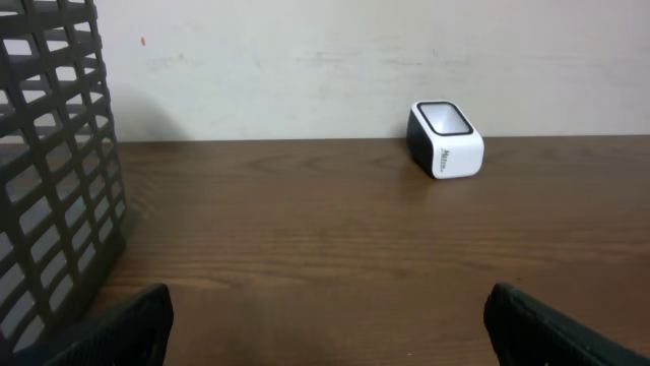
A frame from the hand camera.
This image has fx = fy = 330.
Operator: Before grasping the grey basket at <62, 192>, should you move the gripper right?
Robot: nope
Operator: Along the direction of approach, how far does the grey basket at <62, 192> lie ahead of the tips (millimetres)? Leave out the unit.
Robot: 138
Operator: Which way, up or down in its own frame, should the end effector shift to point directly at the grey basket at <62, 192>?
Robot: down
